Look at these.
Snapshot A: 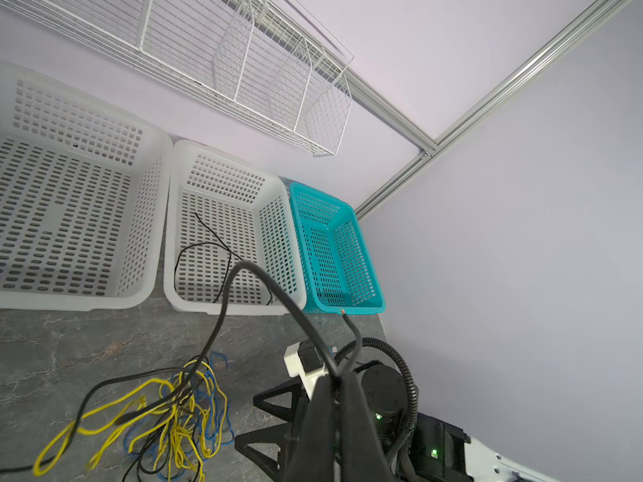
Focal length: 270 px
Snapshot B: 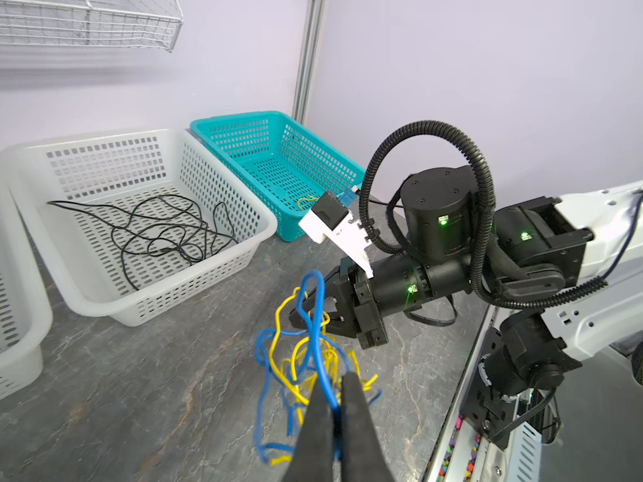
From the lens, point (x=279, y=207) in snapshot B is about 46.9 cm away.
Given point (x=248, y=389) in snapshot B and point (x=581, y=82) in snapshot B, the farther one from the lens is point (x=581, y=82) in snapshot B.
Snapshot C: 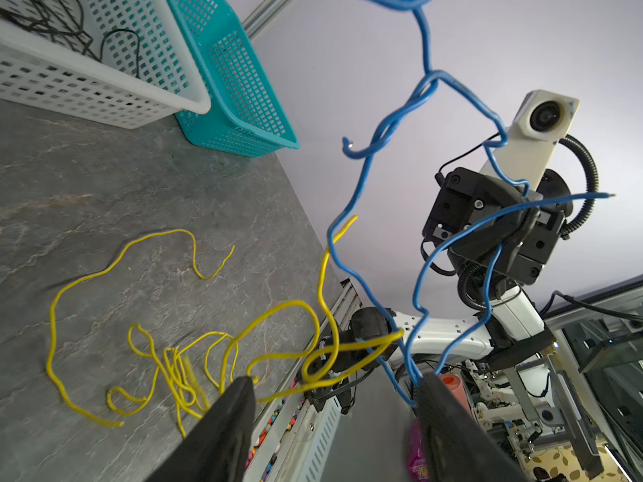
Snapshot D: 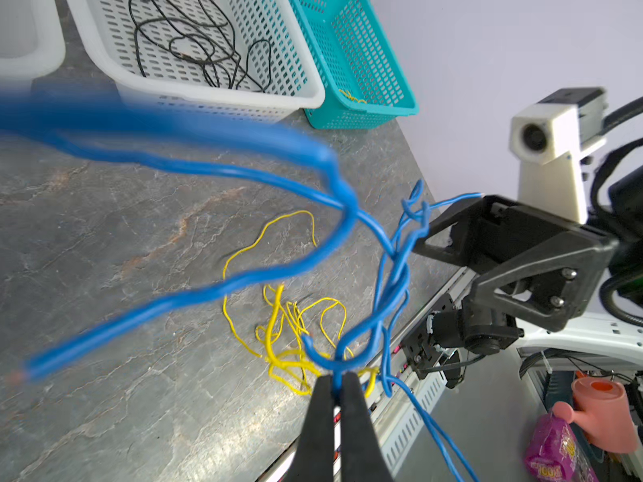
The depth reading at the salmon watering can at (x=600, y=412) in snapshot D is 61.1 cm.
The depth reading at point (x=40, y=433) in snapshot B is 29.8 cm.
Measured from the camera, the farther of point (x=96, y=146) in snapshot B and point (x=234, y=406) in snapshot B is point (x=96, y=146) in snapshot B.
